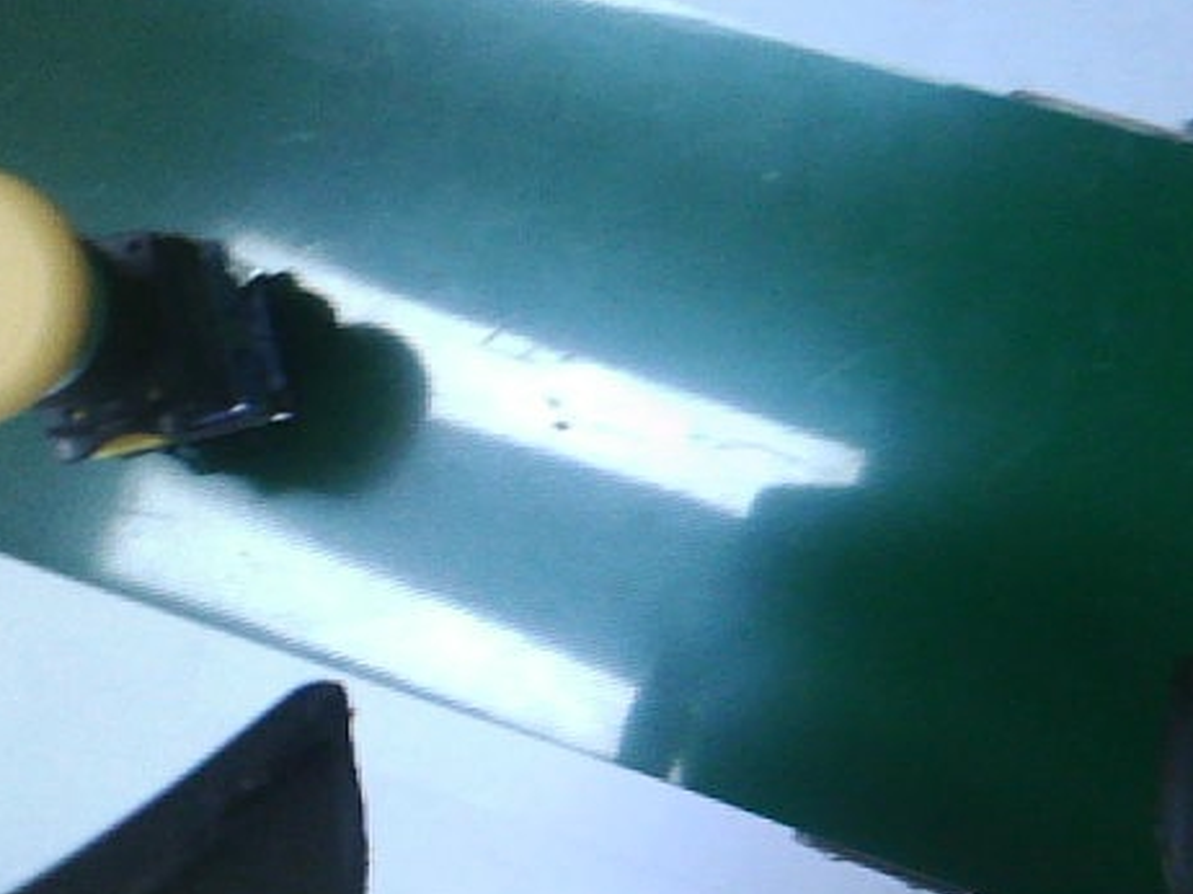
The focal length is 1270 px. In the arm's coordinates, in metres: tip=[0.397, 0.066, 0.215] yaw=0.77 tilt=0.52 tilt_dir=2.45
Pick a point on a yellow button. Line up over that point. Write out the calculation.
Yellow button: at (14, 270)
Spot straight below the gripper: (827, 695)
Gap right in the image ≈ -0.097 m
Gap up in the image ≈ 0.059 m
Image right, in the arm's axes = (cos(yaw), sin(yaw)) = (cos(0.77), sin(0.77)) = (0.718, 0.696)
Image up, in the arm's axes = (-sin(yaw), cos(yaw)) = (-0.696, 0.718)
Move = gap right × image right + gap up × image up = -0.097 × (0.718, 0.696) + 0.059 × (-0.696, 0.718) = (-0.111, -0.025) m
New position = tip + move = (0.397, 0.066) + (-0.111, -0.025) = (0.286, 0.041) m
Distance to move = √((-0.111)² + (-0.025)²) = 0.114 m
Lined up before the move (within 0.02 m)? 0.114 ≥ 0.02, so no
